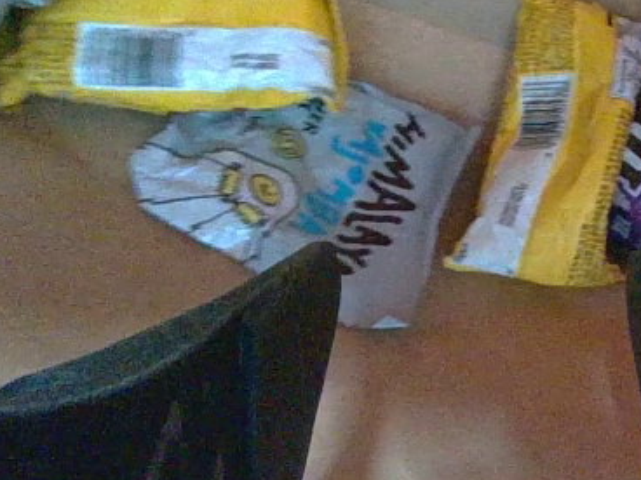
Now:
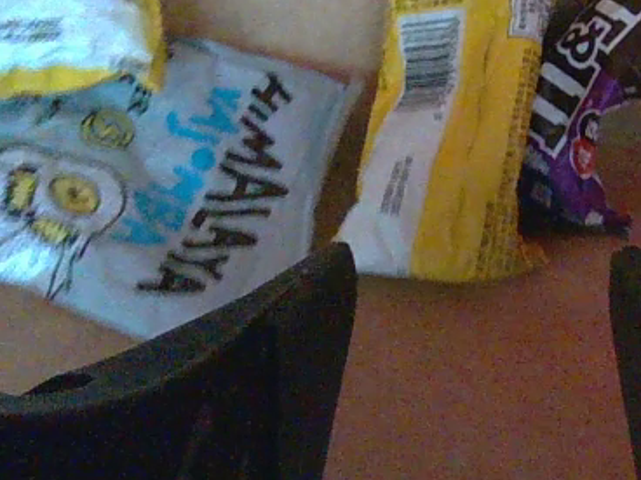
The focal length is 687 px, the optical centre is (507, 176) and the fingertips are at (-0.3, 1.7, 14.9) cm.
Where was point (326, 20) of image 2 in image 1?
[458, 77]
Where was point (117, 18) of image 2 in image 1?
[316, 56]
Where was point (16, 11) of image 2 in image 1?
[248, 47]
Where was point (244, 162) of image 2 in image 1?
[385, 180]
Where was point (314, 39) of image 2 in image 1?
[447, 91]
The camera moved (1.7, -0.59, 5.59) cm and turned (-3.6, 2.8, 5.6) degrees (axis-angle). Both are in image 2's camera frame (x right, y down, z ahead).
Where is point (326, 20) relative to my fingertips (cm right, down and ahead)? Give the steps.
Match in image 1: (458, 77)
Lens distortion: small
With the camera's turn undone = (458, 77) rotated by (3.6, -2.8, -5.6) degrees = (412, 39)
Shift in x = 412 - 326 = 86 px
Pixels from centre = 412 - 507 = -95 px
Depth = (focal length × move right - pixels from centre × move ahead) / shift = (687 × 1.7 - (-95) × 5.59) / 86 = (1167.9 - (-531.05)) / 86 = 1698.95 / 86 = 19.8 cm
Right of the camera = (x - centre x) × depth / focal length = (326 - 507) × 19.8 / 687 = -5.2 cm
Down from the camera = (y - centre y) × depth / focal length = (20 - 176) × 19.8 / 687 = -4.5 cm
From the fingertips = (right, down, depth) - fingertips = (-5.2, -4.5, 19.8) - (-0.3, 1.7, 14.9) = (-4.9, -6.2, 4.9) cm
Would closing now pinch that exact spot? no
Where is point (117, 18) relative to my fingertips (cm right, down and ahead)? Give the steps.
Match in image 1: (316, 56)
Lens distortion: small
With the camera's turn undone = (316, 56) rotated by (3.6, -2.8, -5.6) degrees = (263, 30)
Shift in x = 263 - 117 = 146 px
Pixels from centre = 263 - 507 = -244 px
Depth = (focal length × move right - pixels from centre × move ahead) / shift = (687 × 1.7 - (-244) × 5.59) / 146 = (1167.9 - (-1363.96)) / 146 = 2531.86 / 146 = 17.3 cm
Right of the camera = (x - centre x) × depth / focal length = (117 - 507) × 17.3 / 687 = -9.8 cm
Down from the camera = (y - centre y) × depth / focal length = (18 - 176) × 17.3 / 687 = -4.0 cm
From the fingertips = (right, down, depth) - fingertips = (-9.8, -4.0, 17.3) - (-0.3, 1.7, 14.9) = (-9.5, -5.7, 2.4) cm
Would closing now pinch that exact spot? no
